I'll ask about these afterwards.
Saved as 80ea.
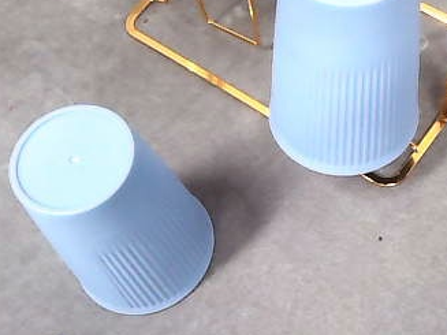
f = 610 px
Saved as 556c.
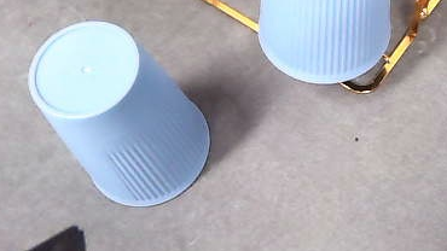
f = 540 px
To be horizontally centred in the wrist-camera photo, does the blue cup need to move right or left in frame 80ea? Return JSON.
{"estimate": "right"}
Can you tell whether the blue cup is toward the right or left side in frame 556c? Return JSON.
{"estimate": "left"}
